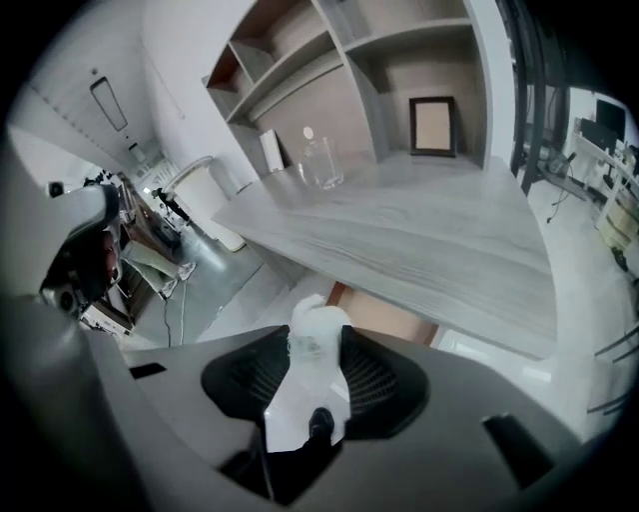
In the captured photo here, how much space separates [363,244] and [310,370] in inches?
5.81

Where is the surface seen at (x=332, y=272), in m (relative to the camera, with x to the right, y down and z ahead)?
(0.012, 0.027, 0.176)

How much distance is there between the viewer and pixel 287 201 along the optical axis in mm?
378

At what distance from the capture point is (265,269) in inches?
38.87

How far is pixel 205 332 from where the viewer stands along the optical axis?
731mm

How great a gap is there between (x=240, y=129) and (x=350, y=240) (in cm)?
83.1

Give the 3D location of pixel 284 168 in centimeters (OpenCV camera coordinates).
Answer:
(-19.8, -41.4, 71.1)

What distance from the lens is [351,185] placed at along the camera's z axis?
1.013ft

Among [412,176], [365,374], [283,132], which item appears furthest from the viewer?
[283,132]

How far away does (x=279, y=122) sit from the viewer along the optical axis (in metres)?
0.545

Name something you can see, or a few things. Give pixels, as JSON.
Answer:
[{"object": "drawer", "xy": [388, 312]}]

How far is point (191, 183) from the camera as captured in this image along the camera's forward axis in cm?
83.9

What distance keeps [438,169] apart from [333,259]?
29.4 cm

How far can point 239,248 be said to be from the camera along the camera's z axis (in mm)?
1261

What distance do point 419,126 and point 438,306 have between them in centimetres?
42.4

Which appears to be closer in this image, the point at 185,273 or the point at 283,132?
the point at 283,132

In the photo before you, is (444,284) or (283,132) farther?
(283,132)

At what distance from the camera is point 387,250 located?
168 mm
